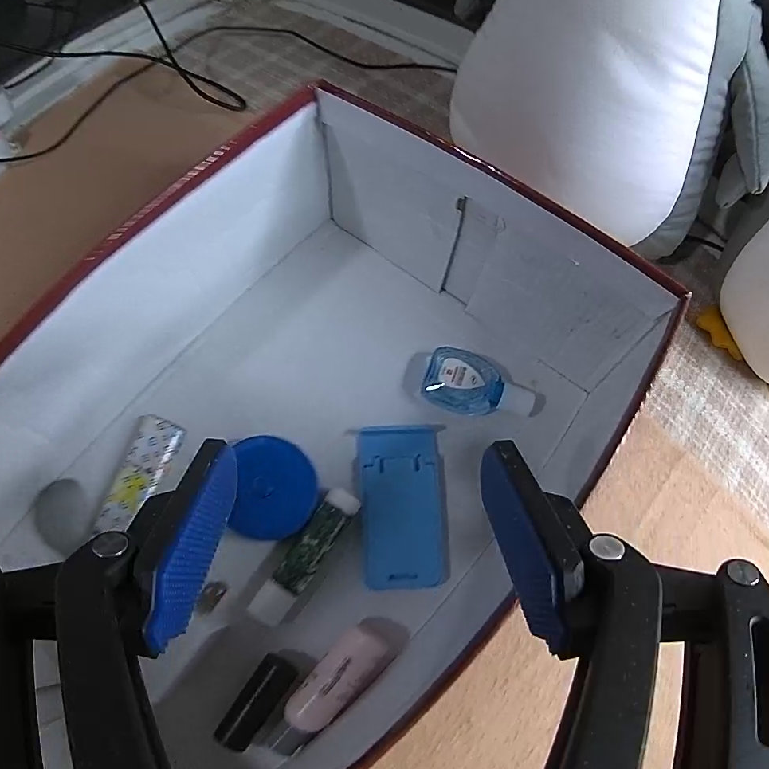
The true width of the small blue bottle at (463, 381) is 0.028 meters.
Looking at the box at (276, 295) and the blue disc at (276, 492), the camera sits closer to the blue disc.
From the lens, the small blue bottle at (463, 381) is about 0.232 meters away.
The straight-line distance between the box at (276, 295) and the blue disc at (276, 492) is 0.113 meters.
